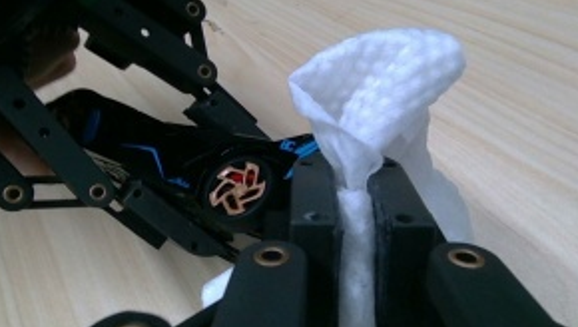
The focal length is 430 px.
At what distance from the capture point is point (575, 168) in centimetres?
17.2

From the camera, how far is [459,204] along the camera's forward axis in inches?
5.56

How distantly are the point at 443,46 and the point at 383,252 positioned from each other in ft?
0.17

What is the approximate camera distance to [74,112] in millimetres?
159

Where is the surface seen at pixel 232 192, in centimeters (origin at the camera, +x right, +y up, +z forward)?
(-1.5, -0.8, 11.5)

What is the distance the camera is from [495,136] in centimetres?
19.2

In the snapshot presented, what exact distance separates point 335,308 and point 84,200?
3.61 inches

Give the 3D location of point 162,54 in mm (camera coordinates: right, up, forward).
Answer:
(-43, 37, 148)

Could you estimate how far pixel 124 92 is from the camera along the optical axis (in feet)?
0.96

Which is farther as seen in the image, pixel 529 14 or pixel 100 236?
pixel 529 14

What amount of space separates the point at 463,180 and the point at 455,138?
0.95 inches

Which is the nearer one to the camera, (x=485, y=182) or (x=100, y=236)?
(x=485, y=182)

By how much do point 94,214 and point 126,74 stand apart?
12.4 cm

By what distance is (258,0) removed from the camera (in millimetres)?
333

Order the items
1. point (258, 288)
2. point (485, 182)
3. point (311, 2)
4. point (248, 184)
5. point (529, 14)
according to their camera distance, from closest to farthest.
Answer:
1. point (258, 288)
2. point (248, 184)
3. point (485, 182)
4. point (529, 14)
5. point (311, 2)

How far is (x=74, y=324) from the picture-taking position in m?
0.18

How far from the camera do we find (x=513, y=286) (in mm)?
60
